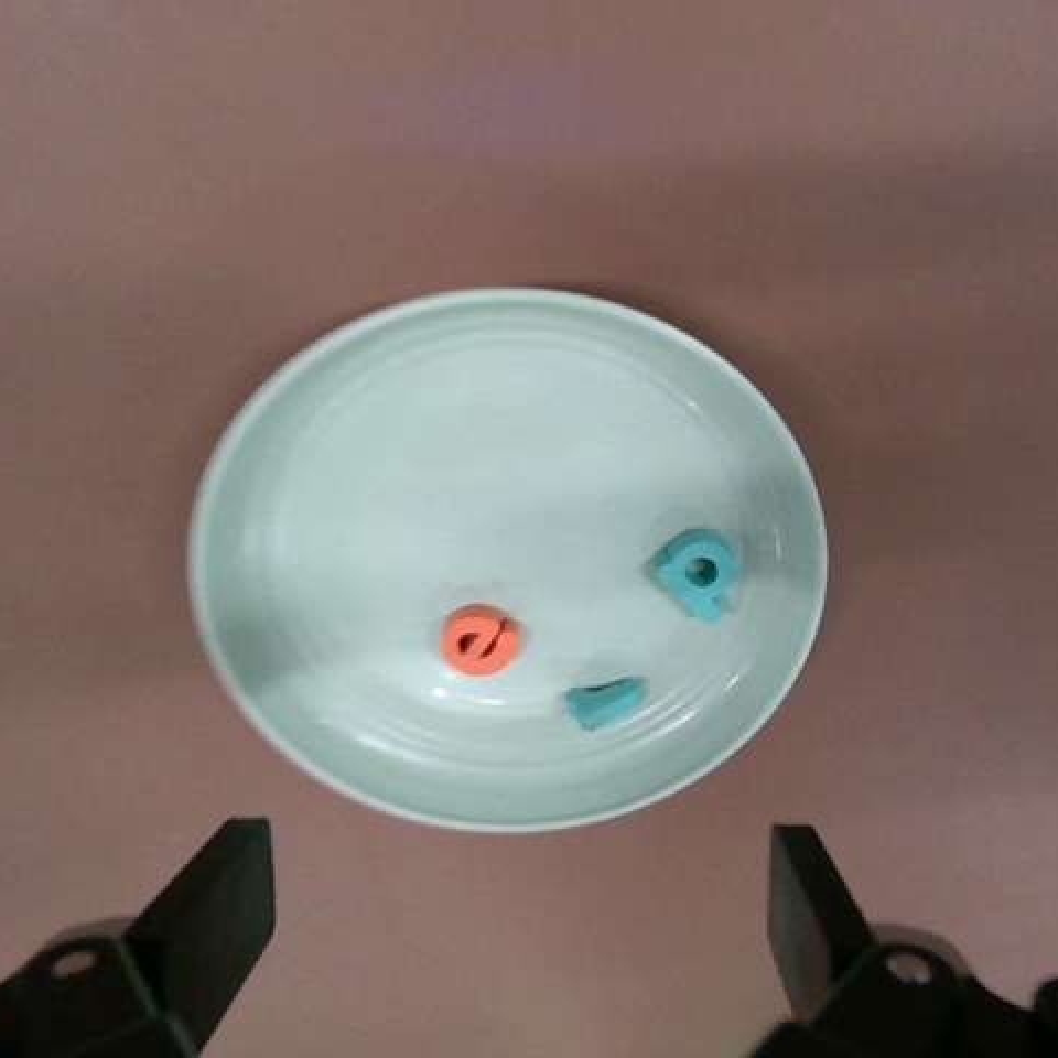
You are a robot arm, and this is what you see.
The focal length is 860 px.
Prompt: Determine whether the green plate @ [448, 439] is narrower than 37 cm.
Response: Yes

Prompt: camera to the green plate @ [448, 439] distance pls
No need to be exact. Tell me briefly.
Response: Estimated at 27 cm.

